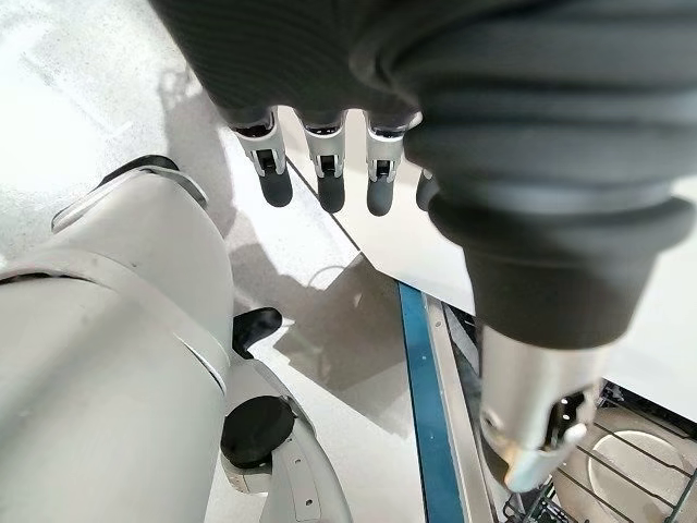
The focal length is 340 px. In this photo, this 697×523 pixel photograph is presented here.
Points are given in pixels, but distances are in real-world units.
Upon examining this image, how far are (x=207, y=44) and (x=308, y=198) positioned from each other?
613 mm

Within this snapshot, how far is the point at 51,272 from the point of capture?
16.7 cm

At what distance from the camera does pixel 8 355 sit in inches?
5.31

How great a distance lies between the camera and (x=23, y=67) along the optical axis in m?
0.481

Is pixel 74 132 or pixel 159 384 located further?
pixel 74 132

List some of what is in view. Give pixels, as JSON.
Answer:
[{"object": "dark ribbed cover", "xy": [523, 143]}]

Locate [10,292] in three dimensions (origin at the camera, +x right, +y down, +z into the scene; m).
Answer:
(-0.161, 0.005, 0.158)

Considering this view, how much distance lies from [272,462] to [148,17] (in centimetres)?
64.8

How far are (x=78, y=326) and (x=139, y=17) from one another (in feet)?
1.871

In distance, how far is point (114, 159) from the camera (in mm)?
553

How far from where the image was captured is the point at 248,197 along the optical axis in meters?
0.631

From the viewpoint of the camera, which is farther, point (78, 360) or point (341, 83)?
point (78, 360)

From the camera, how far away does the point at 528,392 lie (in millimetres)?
83

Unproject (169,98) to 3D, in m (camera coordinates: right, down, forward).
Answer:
(-0.298, -0.291, 0.546)

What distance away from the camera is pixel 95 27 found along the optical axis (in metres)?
0.491

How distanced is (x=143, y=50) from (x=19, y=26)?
160 millimetres

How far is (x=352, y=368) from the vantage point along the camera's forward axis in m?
0.872

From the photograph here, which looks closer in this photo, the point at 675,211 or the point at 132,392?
the point at 675,211
